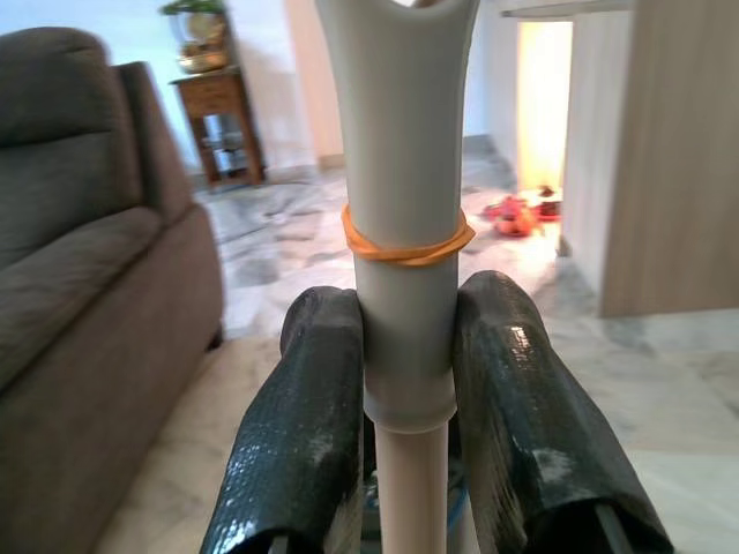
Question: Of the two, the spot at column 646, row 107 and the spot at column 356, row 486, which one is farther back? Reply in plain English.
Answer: Between the spot at column 646, row 107 and the spot at column 356, row 486, the greater distance from the camera belongs to the spot at column 646, row 107.

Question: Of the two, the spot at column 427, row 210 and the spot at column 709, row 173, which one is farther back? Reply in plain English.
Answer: Between the spot at column 427, row 210 and the spot at column 709, row 173, the greater distance from the camera belongs to the spot at column 709, row 173.

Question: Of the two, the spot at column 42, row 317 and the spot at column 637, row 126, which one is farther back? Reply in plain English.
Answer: Between the spot at column 42, row 317 and the spot at column 637, row 126, the greater distance from the camera belongs to the spot at column 637, row 126.

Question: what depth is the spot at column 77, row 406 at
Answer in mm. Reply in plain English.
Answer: The z-distance from the camera to the spot at column 77, row 406 is 845 mm.

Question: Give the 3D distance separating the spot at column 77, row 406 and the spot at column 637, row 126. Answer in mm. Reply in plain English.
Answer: distance from the spot at column 77, row 406 to the spot at column 637, row 126 is roughly 1287 mm

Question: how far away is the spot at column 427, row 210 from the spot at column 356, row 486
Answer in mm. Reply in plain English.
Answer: The segment joining the spot at column 356, row 486 and the spot at column 427, row 210 has a length of 45 mm.

